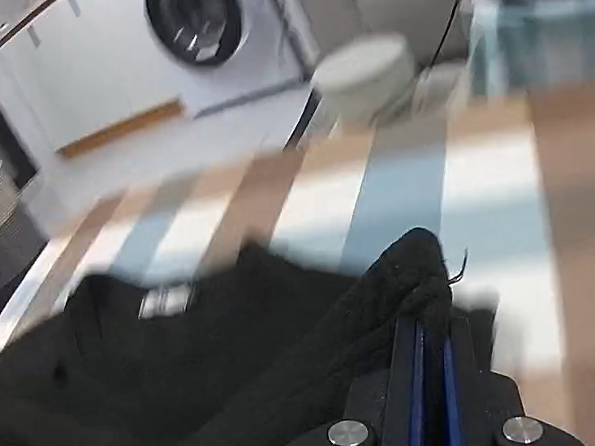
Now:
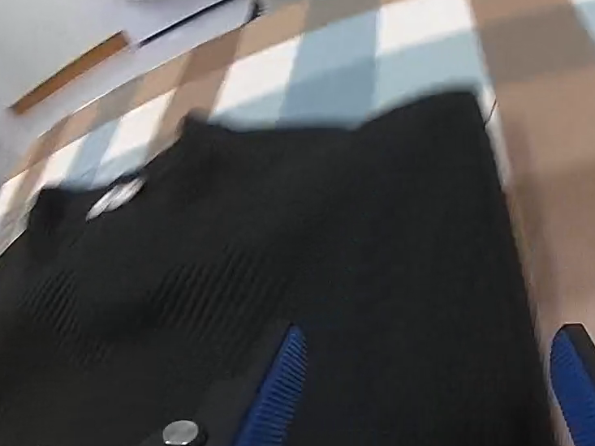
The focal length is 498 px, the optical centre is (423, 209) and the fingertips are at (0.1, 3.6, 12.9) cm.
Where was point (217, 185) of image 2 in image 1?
[272, 317]
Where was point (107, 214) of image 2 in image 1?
[158, 319]
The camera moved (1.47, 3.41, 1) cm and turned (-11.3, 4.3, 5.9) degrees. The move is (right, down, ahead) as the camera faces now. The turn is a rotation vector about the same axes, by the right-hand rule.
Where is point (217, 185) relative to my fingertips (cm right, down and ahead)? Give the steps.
Same point in image 1: (272, 317)
Lens distortion: too large to triangulate
Depth by eye ≈ 26.3 cm
Right of the camera ≈ -11.6 cm
Down from the camera ≈ -1.4 cm
Offset = (right, down, depth) - fingertips = (-11.6, -1.4, 26.3) - (0.1, 3.6, 12.9) = (-11.7, -5.0, 13.4) cm
Between the fingers? no
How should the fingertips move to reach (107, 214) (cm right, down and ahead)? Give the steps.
Same point in image 1: (158, 319)
Lens distortion: too large to triangulate
Depth by eye ≈ 28.4 cm
Right of the camera ≈ -21.1 cm
Down from the camera ≈ 0.3 cm
Offset = (right, down, depth) - fingertips = (-21.1, 0.3, 28.4) - (0.1, 3.6, 12.9) = (-21.2, -3.3, 15.5) cm
Between the fingers? no
